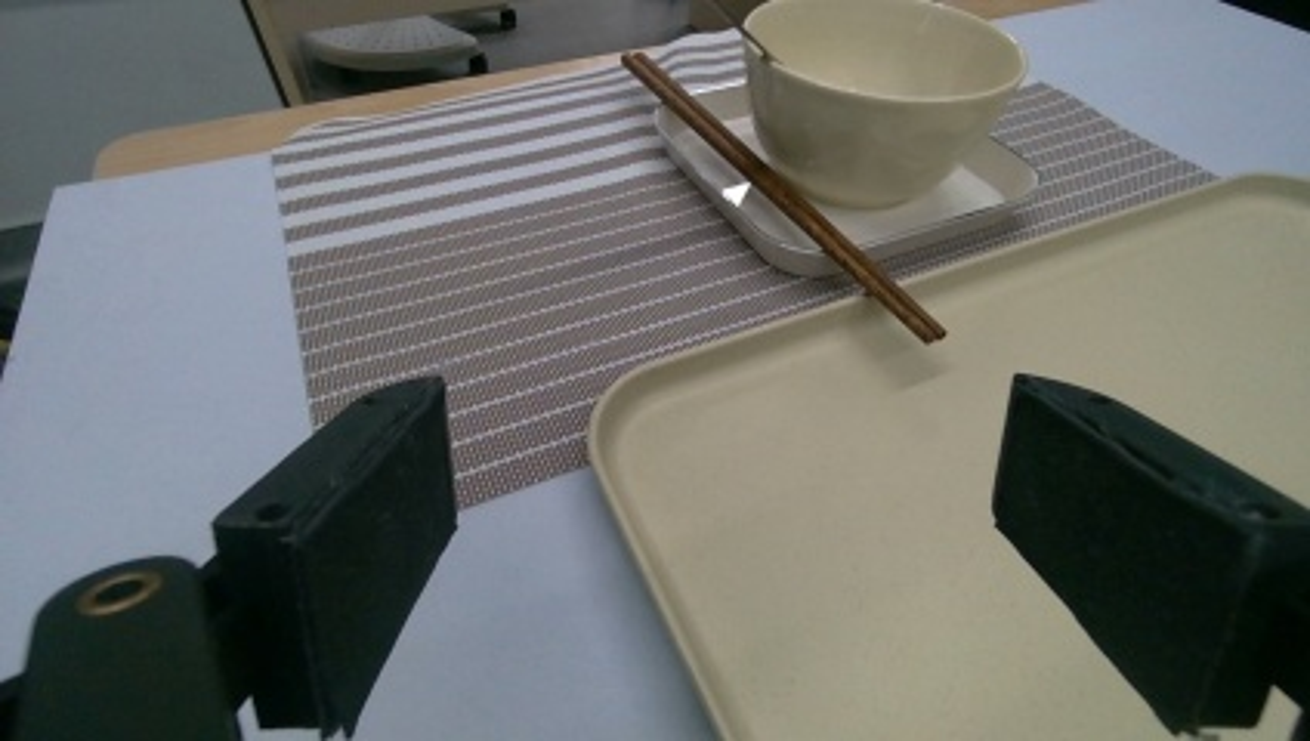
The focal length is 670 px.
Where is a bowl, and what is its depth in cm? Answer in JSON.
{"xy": [869, 72], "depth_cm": 34.1}
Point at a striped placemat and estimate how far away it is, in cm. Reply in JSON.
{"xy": [517, 254], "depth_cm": 29.0}
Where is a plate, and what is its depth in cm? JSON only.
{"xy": [990, 183], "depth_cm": 32.9}
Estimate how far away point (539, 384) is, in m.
0.24
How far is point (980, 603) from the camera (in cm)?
18.6
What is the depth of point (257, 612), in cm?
6.2
